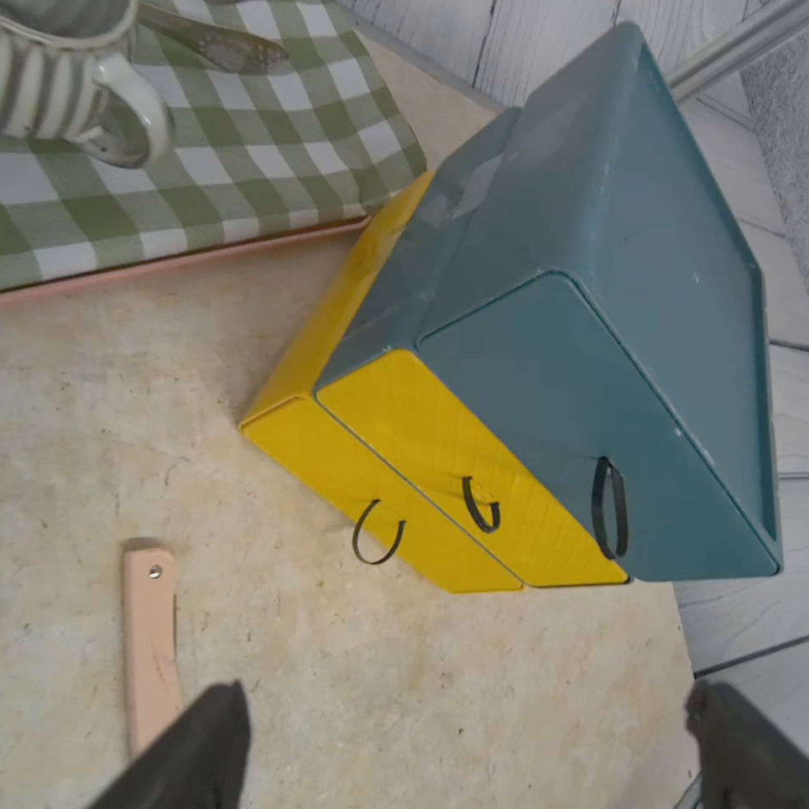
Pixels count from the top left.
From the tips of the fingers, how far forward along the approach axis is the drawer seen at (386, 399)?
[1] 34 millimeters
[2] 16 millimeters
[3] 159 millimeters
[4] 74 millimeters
[3]

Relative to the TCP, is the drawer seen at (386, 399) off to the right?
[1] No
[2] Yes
[1]

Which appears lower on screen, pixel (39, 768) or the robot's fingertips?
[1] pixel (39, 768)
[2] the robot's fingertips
[1]

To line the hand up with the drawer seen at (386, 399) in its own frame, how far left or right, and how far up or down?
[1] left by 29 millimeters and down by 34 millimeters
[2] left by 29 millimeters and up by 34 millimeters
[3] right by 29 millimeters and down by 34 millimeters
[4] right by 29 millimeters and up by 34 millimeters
[1]

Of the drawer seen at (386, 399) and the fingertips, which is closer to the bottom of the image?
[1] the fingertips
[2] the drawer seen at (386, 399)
[1]

